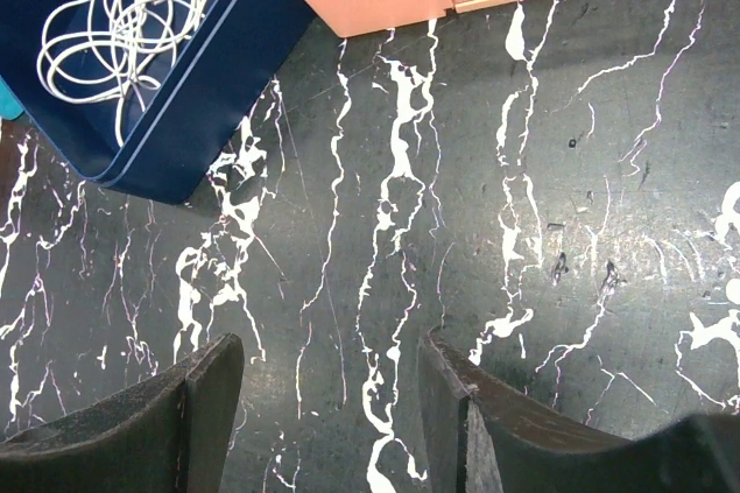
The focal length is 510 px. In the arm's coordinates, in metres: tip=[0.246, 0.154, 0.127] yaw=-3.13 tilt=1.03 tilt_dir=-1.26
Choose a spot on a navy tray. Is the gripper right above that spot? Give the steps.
Navy tray: pixel (196, 117)
Where the gripper would land: (437, 337)
Error right in the image ≈ -0.124 m
Error up in the image ≈ 0.123 m
Image right, in the arm's axes = (cos(yaw), sin(yaw)) = (cos(-3.13), sin(-3.13)) = (-1.000, -0.012)
Image up, in the arm's axes = (-sin(yaw), cos(yaw)) = (0.012, -1.000)
Move = error right · image right + error up · image up = -0.124 · (-1.000, -0.012) + 0.123 · (0.012, -1.000) = (0.125, -0.122) m
New position = tip + move = (0.246, 0.154) + (0.125, -0.122) = (0.371, 0.032) m
Length of the move = √(0.125² + (-0.122)²) = 0.175 m
Lined up (within 0.02 m)? 0.175 ≥ 0.02, so no
